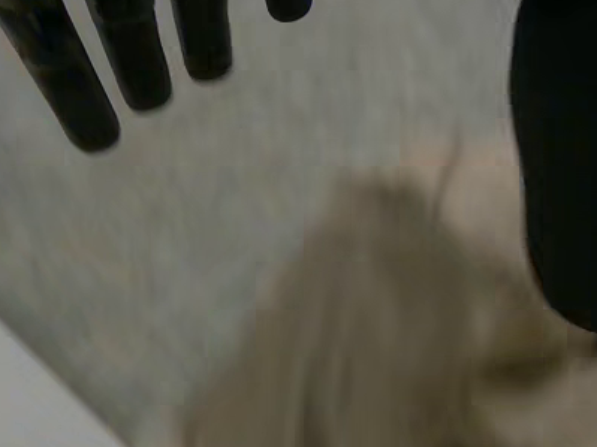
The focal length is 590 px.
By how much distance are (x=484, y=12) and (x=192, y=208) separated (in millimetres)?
349

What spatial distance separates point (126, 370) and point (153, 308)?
2.50 inches

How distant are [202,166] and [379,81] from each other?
18.9 centimetres

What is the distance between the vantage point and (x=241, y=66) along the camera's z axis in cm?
54.4

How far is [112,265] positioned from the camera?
1.762ft

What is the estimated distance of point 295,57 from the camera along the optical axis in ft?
1.818

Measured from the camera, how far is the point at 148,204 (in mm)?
539

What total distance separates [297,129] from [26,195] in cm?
25.0

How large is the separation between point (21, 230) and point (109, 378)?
0.157 m

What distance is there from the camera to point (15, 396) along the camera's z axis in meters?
0.487

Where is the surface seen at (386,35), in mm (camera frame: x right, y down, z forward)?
(85, -182, 571)

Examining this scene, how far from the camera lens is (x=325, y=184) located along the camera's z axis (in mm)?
573

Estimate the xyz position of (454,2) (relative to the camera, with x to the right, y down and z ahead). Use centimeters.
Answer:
(15.3, -21.8, 58.2)

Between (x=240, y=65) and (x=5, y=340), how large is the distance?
12.56 inches

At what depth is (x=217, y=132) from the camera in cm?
54.6

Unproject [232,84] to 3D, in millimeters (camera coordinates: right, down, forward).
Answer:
(-60, -128, 544)

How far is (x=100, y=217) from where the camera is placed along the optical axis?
1.742 ft

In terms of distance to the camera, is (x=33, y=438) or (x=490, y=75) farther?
(x=490, y=75)

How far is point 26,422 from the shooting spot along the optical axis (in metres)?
0.484

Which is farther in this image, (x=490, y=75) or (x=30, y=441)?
(x=490, y=75)
